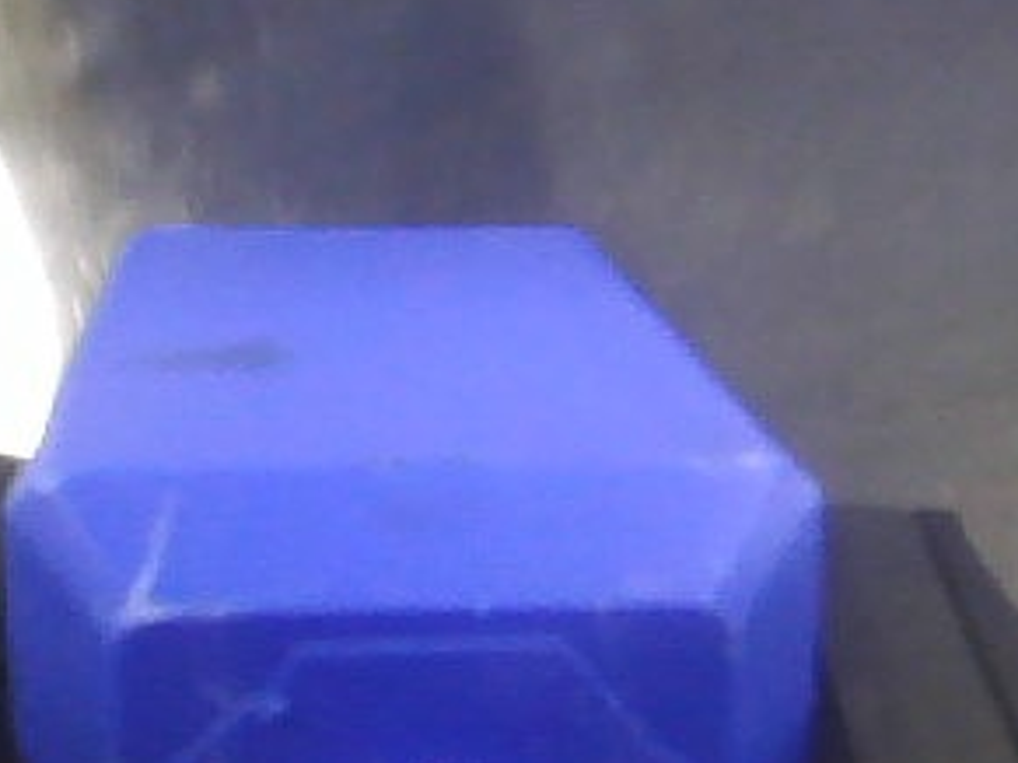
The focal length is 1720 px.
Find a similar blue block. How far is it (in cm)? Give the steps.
Location: (418, 572)
Edges: (12, 687), (813, 687)
Size in pixels = 813 - 12 = 801 px
True size ≈ 4.1 cm
Depth = focal length * true size / size in pixels = 1720 * 4.1 / 801 = 8.8 cm
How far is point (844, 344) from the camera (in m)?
0.379
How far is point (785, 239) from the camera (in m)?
0.391
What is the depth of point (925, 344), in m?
0.378
